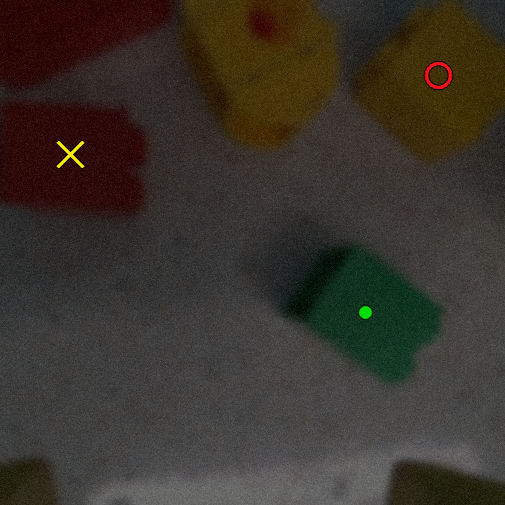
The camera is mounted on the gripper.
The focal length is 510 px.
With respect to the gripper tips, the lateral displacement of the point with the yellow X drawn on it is 47 millimeters to the left.
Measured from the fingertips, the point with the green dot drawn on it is 92 millimeters away.
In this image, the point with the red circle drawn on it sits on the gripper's right.
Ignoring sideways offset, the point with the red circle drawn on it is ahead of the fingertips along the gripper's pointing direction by 113 millimeters.
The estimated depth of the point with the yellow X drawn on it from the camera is 155 millimeters.
